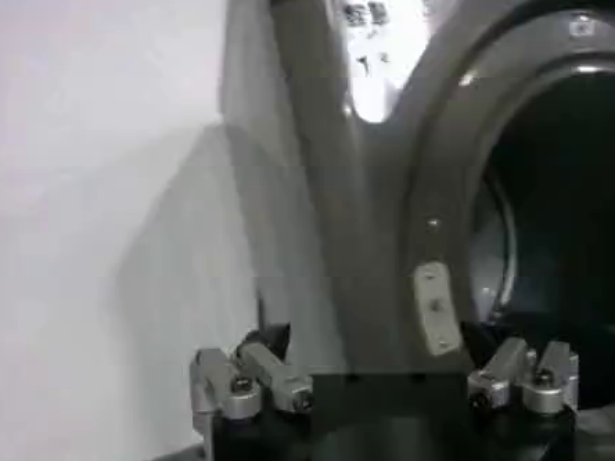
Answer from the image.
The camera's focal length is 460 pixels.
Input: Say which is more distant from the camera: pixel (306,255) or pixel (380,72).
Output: pixel (306,255)
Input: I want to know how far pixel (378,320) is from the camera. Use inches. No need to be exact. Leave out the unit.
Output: 16
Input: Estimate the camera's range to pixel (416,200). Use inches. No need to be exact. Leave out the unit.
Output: 16
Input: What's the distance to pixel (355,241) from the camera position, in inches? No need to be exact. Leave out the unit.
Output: 16
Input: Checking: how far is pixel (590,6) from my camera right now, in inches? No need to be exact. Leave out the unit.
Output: 18
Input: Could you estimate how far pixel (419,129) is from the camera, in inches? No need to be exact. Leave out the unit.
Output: 16
